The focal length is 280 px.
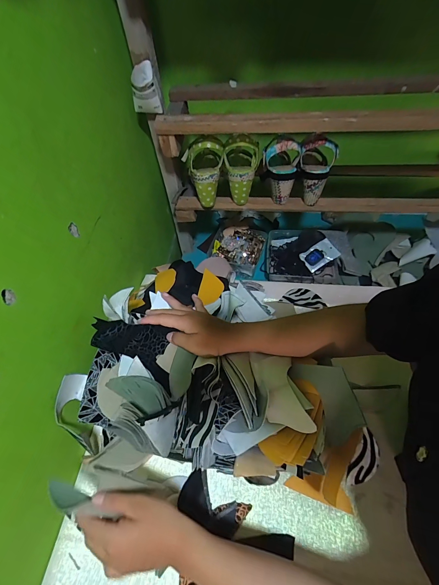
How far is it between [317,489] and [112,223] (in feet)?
1.955

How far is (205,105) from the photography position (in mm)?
678

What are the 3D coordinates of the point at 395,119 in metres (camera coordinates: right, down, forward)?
(0.323, -0.318, 0.512)

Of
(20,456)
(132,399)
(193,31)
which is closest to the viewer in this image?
(20,456)

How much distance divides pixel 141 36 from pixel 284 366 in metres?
0.615

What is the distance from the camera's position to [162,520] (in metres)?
0.313

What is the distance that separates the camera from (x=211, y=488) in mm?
463

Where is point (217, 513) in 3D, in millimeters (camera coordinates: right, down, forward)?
(-3, 342, 430)

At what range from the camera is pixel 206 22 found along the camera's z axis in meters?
0.711

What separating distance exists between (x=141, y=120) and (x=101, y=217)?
28.7cm

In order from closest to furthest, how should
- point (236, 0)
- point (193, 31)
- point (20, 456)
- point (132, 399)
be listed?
point (20, 456)
point (132, 399)
point (236, 0)
point (193, 31)

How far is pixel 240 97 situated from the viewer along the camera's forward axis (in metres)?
0.636

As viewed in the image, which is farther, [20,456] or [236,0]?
[236,0]

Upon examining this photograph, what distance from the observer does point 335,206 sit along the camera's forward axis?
0.675 m

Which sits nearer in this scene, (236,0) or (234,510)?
(234,510)

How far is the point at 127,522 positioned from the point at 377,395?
1.486ft

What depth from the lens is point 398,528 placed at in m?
0.408

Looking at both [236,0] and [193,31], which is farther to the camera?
[193,31]

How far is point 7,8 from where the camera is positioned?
0.293 metres

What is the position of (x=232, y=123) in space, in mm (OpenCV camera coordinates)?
(25, -331, 546)

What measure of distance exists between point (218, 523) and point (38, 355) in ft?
1.186

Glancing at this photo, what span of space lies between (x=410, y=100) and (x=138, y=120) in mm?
577

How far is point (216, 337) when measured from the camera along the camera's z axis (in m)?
0.392
